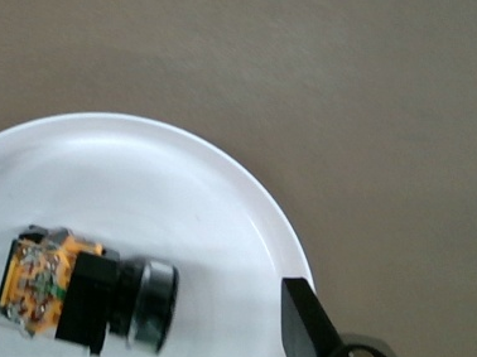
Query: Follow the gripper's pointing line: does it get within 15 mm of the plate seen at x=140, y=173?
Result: No
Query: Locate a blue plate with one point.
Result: Not in frame
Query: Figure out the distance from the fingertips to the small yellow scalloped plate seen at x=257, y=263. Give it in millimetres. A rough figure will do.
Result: Small yellow scalloped plate not found
